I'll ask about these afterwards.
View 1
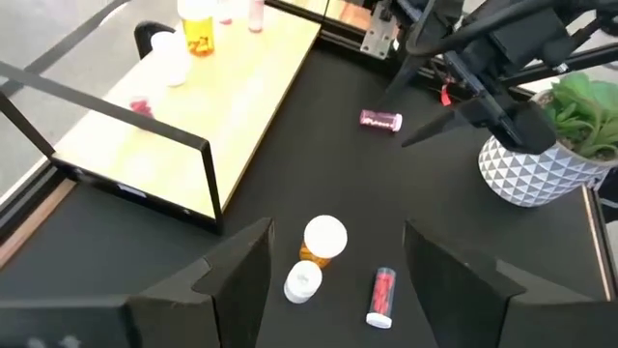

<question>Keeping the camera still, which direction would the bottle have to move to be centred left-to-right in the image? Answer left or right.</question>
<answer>right</answer>
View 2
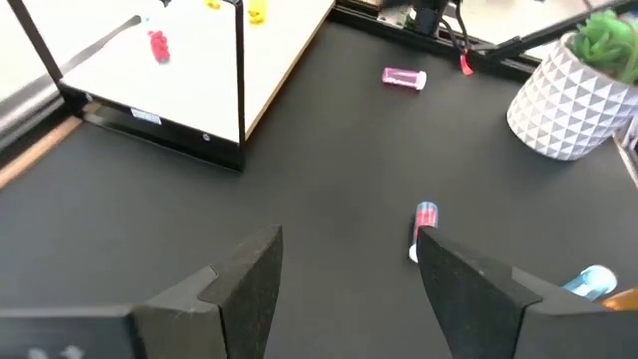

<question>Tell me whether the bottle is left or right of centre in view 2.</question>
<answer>right</answer>
